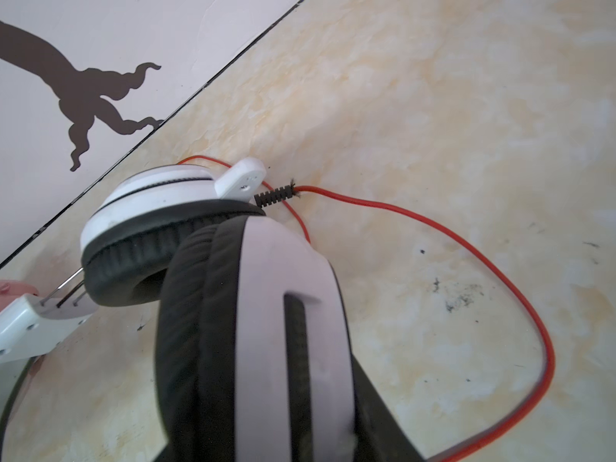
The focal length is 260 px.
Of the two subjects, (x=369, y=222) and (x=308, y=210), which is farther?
(x=308, y=210)

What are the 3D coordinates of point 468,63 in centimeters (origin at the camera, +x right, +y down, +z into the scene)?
(14.3, -14.1, 23.9)

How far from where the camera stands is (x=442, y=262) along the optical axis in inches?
7.90

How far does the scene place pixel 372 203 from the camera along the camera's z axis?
0.23 metres

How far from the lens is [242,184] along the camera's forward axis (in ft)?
0.45

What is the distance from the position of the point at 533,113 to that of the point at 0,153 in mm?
703

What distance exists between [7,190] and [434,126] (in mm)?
689

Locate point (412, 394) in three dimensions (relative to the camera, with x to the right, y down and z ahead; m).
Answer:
(0.069, 0.102, 0.184)

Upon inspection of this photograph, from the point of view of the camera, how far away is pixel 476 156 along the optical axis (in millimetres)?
214

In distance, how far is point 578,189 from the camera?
0.18 meters

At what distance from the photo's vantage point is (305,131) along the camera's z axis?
0.946 feet

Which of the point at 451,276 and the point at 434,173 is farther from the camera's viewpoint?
the point at 434,173

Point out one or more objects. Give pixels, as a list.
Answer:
- ribbed strain relief (275,196)

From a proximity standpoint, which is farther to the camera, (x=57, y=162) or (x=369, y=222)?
(x=57, y=162)

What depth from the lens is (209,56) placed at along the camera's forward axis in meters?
0.41

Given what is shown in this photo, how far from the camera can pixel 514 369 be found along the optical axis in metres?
0.17

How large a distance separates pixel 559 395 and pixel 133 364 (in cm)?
36.3

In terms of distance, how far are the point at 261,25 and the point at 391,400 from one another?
49.4 cm
